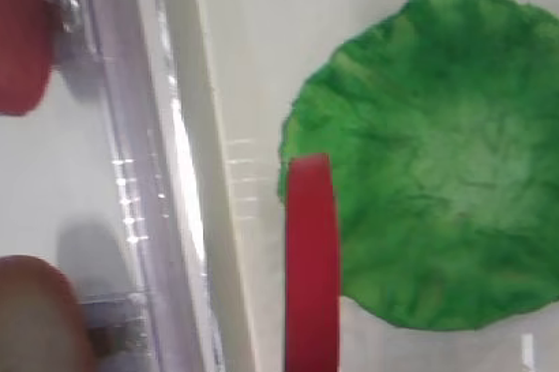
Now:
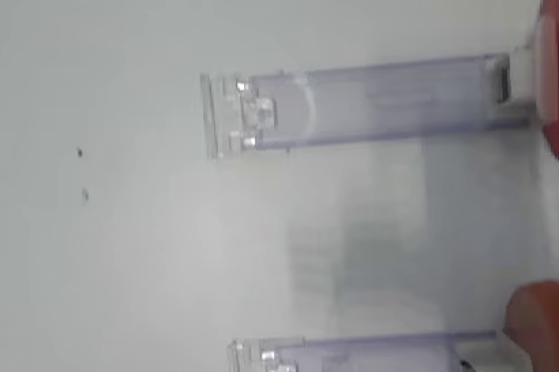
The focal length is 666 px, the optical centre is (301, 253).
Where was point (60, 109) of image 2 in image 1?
out of view
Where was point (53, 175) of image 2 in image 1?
out of view
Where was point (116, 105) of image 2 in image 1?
out of view
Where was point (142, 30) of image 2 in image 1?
out of view
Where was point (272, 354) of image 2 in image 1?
out of view
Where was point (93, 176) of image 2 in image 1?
out of view
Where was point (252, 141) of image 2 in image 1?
out of view
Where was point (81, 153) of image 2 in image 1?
out of view
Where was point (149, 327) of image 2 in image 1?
out of view
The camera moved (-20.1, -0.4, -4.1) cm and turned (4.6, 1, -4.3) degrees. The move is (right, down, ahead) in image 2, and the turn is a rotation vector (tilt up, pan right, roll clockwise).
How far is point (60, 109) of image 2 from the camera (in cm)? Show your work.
Match in image 1: out of view, so can't triangulate
Estimated depth: about 31.0 cm
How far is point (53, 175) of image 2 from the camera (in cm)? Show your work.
Match in image 1: out of view, so can't triangulate
Estimated depth: about 31.4 cm
